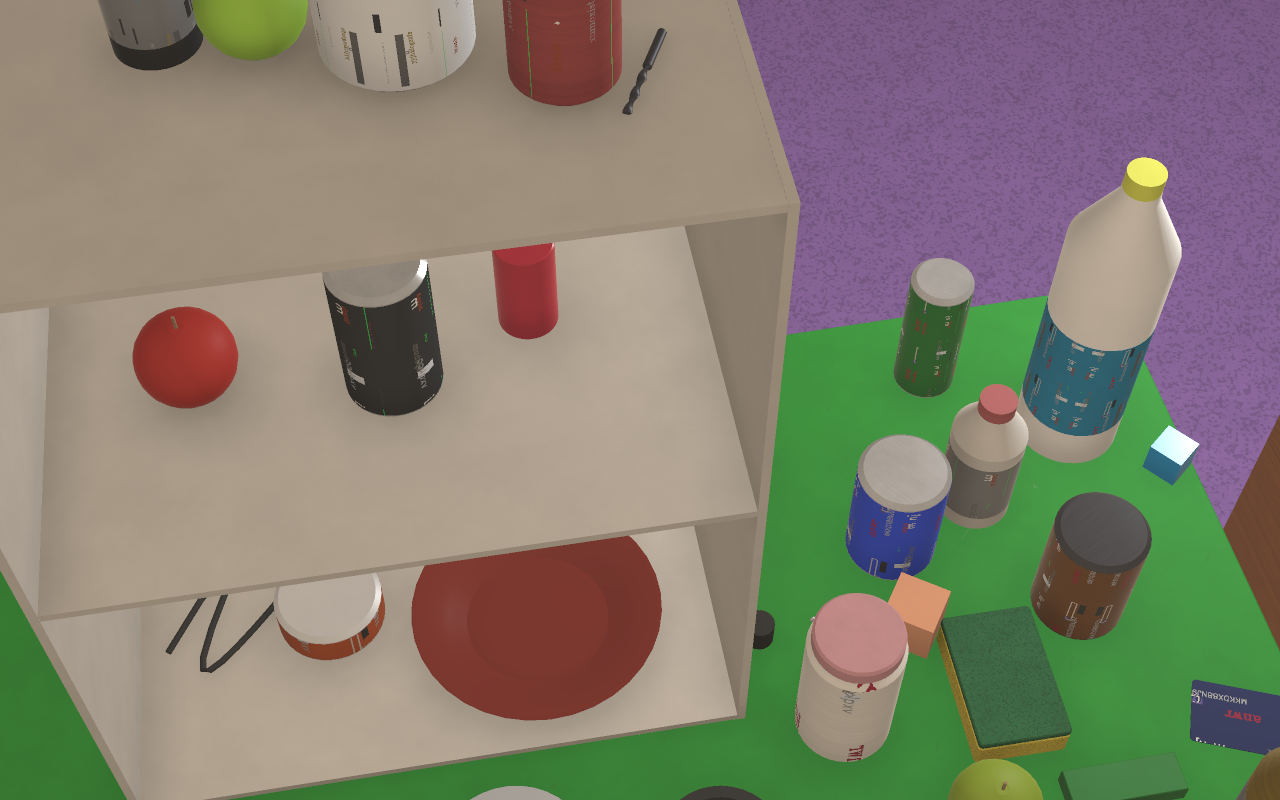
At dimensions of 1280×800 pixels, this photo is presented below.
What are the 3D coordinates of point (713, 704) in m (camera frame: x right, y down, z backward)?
(0.057, 0.237, -1.364)

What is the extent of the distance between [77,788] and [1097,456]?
87.8 cm

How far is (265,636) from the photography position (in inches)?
55.11

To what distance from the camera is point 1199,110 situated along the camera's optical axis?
9.428ft

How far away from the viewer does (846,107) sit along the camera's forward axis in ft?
9.438

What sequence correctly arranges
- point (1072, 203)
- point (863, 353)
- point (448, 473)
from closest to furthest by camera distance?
point (448, 473)
point (863, 353)
point (1072, 203)

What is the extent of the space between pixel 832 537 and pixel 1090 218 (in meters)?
0.338

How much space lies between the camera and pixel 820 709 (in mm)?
1286

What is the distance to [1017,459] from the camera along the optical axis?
1402mm

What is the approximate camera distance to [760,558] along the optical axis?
117.6cm

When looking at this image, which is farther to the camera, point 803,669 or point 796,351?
point 796,351

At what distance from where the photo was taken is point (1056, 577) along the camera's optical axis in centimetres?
135.9

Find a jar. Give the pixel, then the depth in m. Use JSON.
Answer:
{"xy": [851, 677], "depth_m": 1.236}

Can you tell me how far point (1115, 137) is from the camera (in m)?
2.836

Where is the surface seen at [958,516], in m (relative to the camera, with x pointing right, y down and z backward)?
(0.266, 0.097, -1.463)

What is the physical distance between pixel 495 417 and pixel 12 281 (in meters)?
0.381

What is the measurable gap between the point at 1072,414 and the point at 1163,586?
0.520 feet

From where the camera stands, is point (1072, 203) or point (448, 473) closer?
point (448, 473)
